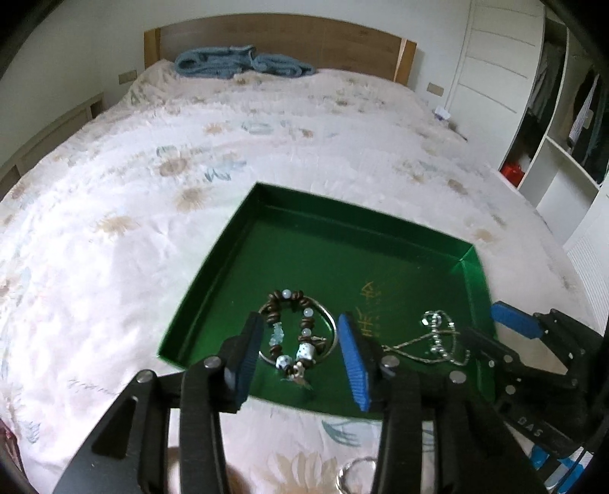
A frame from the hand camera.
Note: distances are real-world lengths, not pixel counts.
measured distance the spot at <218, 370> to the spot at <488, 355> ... 16.6 centimeters.
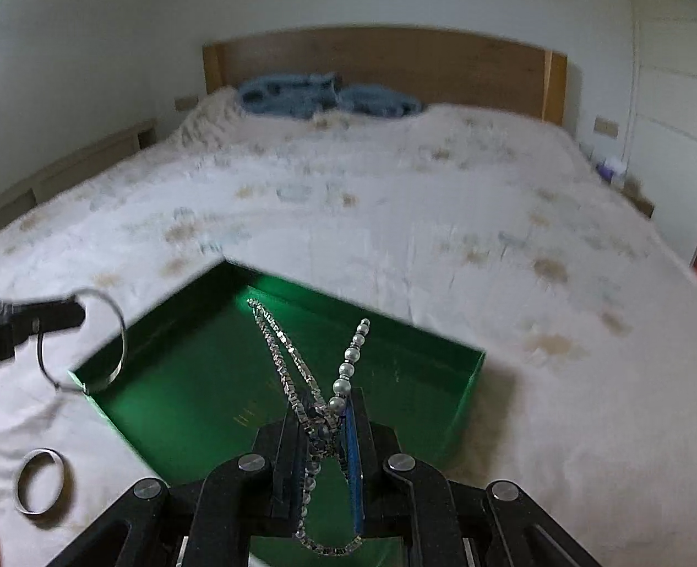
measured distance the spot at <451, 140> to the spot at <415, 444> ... 106.0 centimeters.
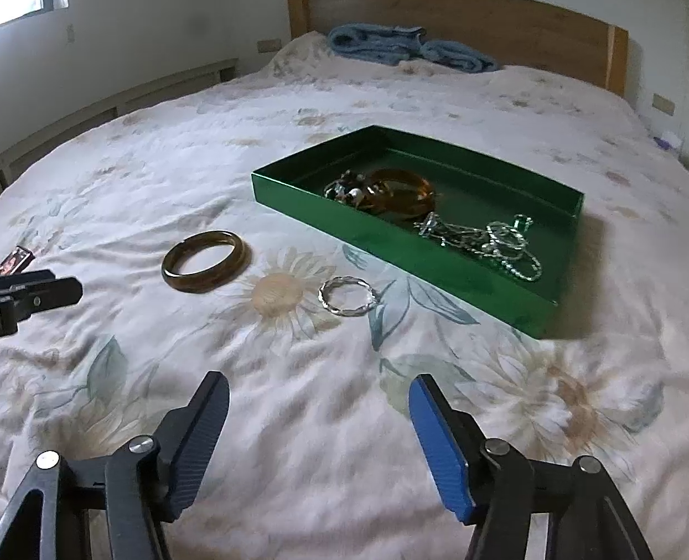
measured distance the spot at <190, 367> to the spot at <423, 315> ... 15.4 centimeters.
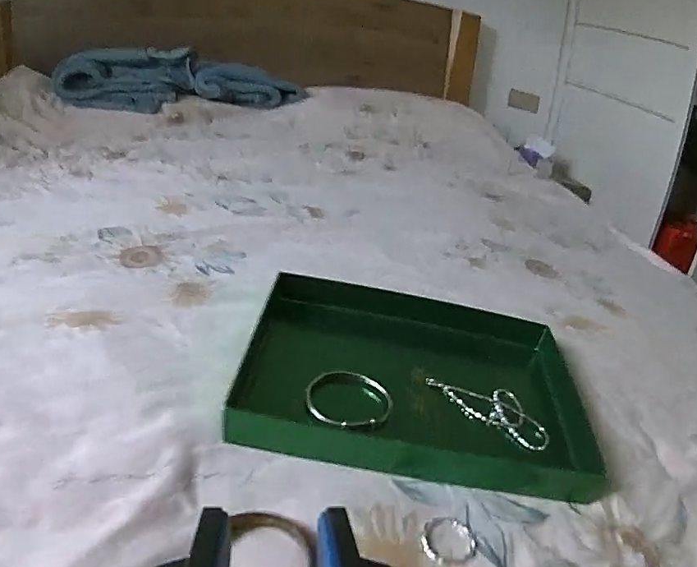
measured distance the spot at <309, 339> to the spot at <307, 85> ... 150.7 centimeters.
